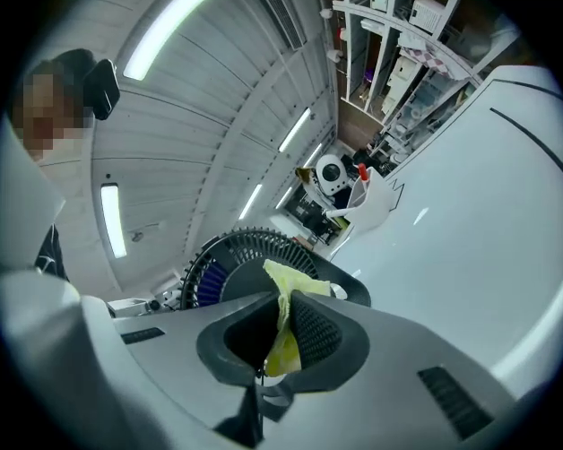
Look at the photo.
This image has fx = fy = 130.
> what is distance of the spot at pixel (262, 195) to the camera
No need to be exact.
5.0 meters
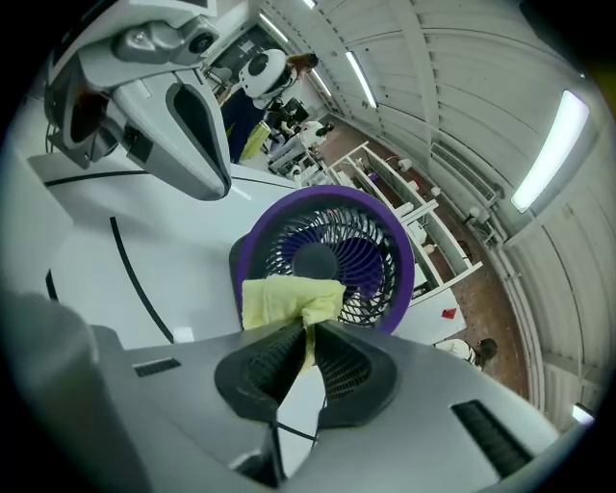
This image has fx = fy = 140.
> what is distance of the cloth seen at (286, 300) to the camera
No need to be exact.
0.1 meters
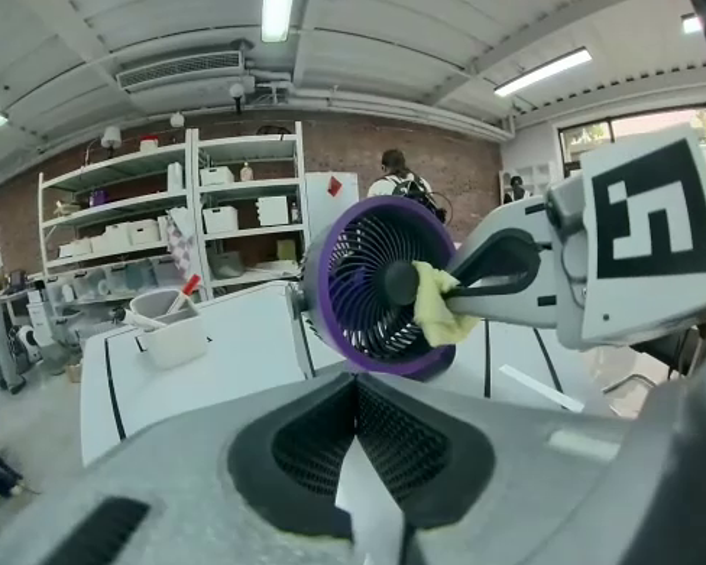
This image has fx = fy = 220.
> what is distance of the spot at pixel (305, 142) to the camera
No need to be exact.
2.4 meters
